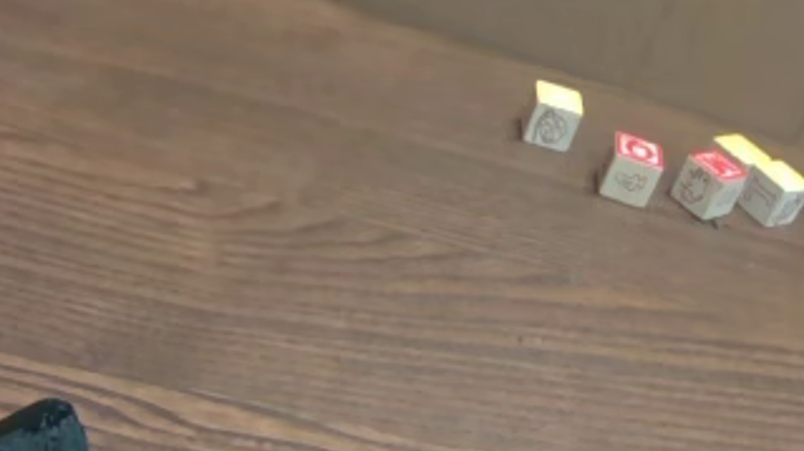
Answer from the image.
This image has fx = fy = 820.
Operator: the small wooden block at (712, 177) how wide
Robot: 3.8 centimetres.
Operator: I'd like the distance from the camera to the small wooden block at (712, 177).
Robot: 49.5 centimetres.
